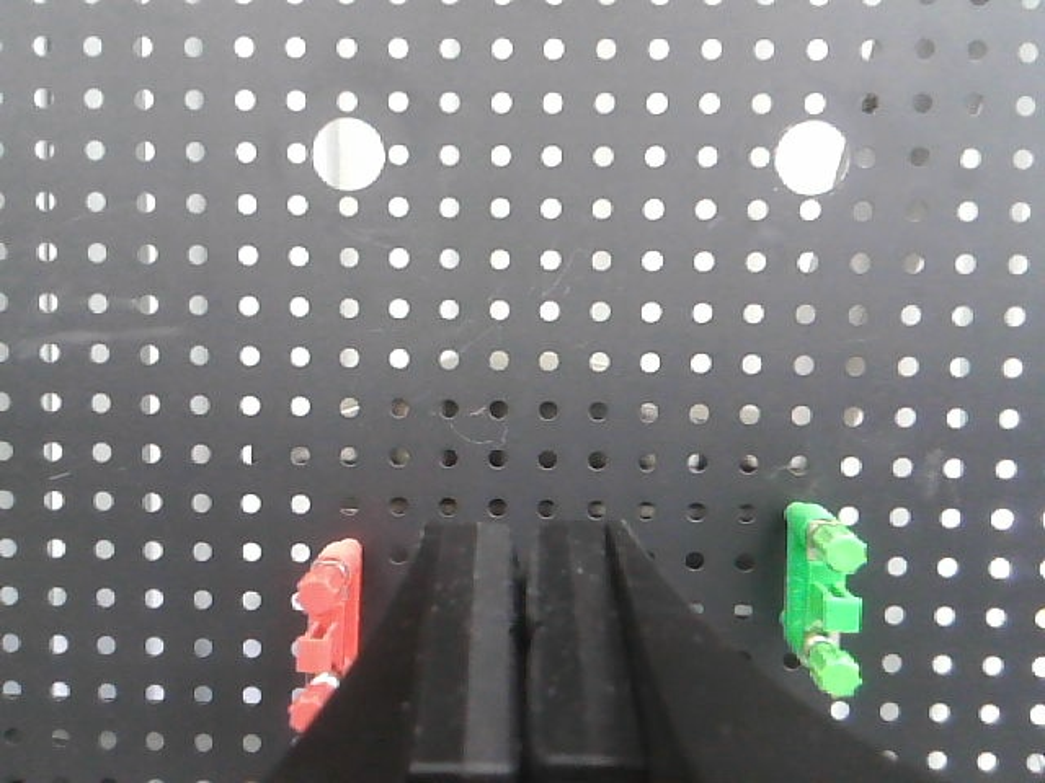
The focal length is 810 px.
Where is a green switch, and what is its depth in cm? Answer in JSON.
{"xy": [820, 596], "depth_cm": 23.2}
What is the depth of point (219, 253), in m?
0.261
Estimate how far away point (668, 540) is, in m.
0.263
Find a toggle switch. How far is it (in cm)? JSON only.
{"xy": [329, 627], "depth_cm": 24.2}
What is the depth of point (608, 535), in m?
0.108
